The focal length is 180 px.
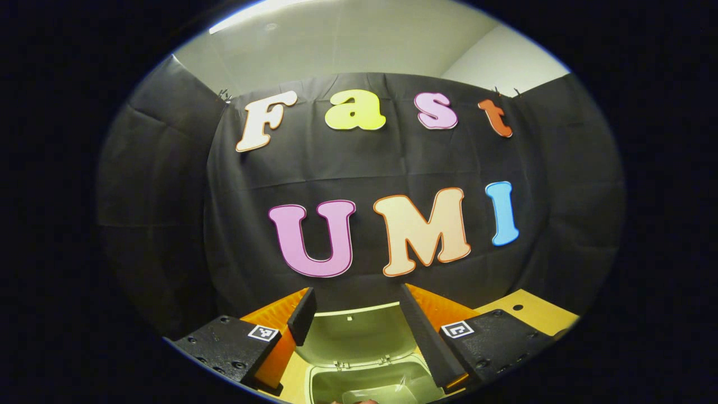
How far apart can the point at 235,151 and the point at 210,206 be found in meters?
0.268

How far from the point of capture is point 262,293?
0.540 metres

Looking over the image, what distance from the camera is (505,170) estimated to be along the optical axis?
1.818ft

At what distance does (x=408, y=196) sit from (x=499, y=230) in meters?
0.432

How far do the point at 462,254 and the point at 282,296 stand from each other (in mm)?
675

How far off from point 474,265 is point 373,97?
2.717 ft

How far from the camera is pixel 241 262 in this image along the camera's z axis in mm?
541

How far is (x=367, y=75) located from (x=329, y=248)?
31.93 inches

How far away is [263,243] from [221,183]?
12.67 inches

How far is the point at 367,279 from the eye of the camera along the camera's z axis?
0.540m

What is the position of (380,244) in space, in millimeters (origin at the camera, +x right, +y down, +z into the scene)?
(74, 137, 544)

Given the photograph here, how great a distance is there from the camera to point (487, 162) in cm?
56.0

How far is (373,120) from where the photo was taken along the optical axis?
0.565m

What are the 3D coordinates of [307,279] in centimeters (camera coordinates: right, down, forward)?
(-16.5, 28.0, 53.9)

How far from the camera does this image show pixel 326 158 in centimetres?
55.4

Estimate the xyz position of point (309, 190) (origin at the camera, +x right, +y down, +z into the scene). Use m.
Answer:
(-0.148, -0.056, 0.547)

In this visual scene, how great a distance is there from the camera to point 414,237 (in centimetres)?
54.7

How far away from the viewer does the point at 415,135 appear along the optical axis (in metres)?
0.569
